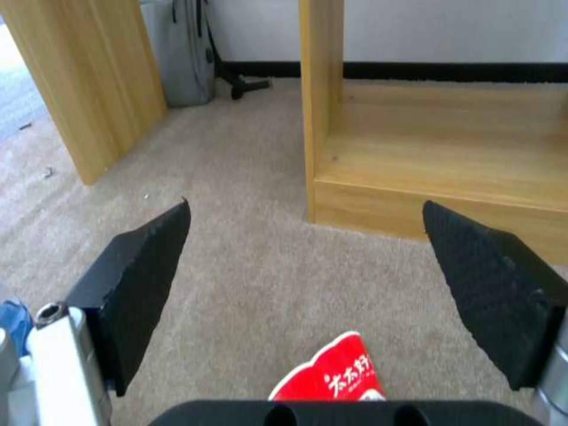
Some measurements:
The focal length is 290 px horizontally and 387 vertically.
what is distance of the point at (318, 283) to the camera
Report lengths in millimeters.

544 mm

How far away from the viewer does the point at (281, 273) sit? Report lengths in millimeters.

569 mm

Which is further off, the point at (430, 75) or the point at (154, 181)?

the point at (430, 75)

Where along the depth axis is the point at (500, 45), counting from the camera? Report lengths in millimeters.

916 mm

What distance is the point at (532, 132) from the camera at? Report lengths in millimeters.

609 mm

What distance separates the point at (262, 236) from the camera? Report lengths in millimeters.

638 mm

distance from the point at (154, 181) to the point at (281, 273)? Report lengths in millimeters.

472 mm

